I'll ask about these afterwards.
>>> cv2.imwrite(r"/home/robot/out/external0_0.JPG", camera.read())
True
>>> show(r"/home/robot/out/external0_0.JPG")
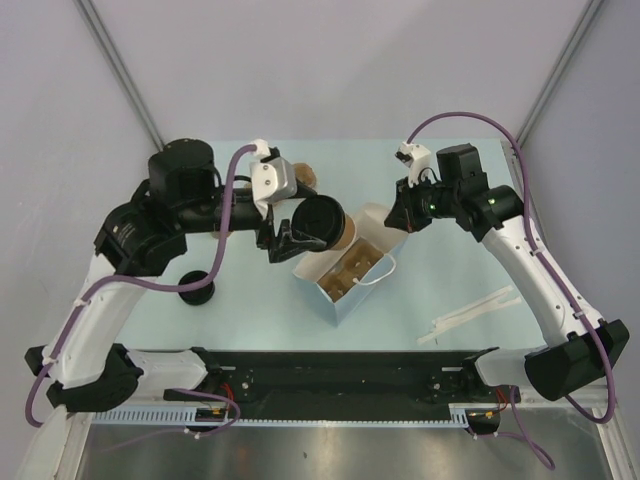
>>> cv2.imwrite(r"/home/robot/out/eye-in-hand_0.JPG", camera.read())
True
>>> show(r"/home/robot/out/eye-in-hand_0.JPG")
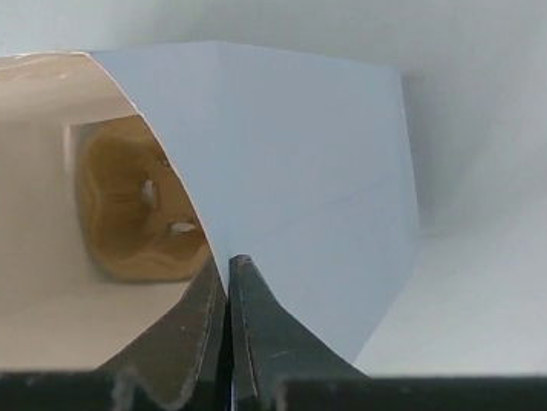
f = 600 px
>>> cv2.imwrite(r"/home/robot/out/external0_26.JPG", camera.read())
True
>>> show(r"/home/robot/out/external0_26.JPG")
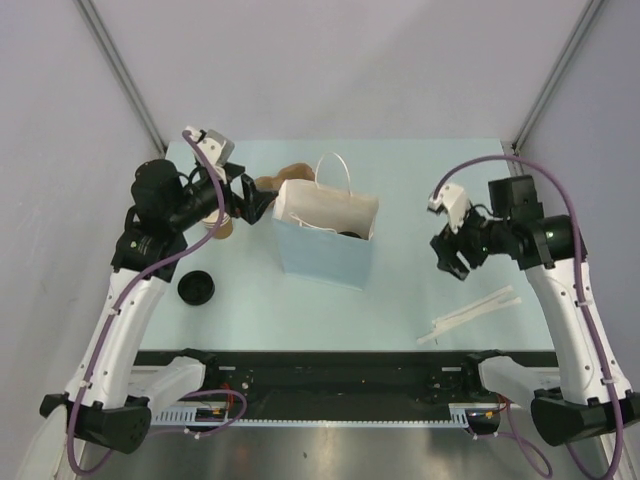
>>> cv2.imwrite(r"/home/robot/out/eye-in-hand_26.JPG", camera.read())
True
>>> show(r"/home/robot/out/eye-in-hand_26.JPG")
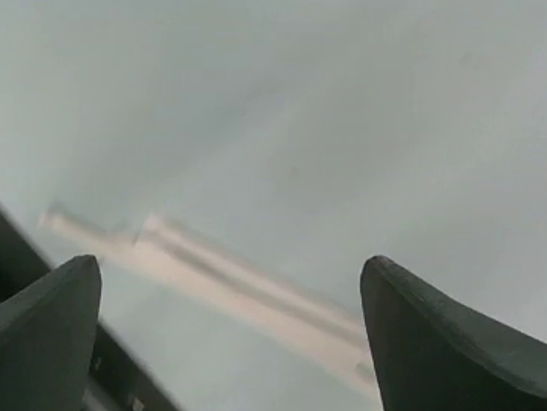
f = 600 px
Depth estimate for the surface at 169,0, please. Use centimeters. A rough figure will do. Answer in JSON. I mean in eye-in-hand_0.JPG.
{"estimate_cm": 44}
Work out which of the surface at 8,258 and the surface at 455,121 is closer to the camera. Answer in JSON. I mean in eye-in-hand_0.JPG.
{"estimate": "surface at 8,258"}
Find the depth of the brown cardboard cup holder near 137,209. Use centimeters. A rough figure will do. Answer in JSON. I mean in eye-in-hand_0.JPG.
{"estimate_cm": 36}
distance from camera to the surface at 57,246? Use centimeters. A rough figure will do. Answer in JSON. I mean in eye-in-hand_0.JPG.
{"estimate_cm": 33}
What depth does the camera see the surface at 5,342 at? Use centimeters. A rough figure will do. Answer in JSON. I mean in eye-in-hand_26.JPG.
{"estimate_cm": 9}
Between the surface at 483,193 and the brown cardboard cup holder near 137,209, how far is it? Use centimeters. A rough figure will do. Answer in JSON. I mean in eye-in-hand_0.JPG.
{"estimate_cm": 21}
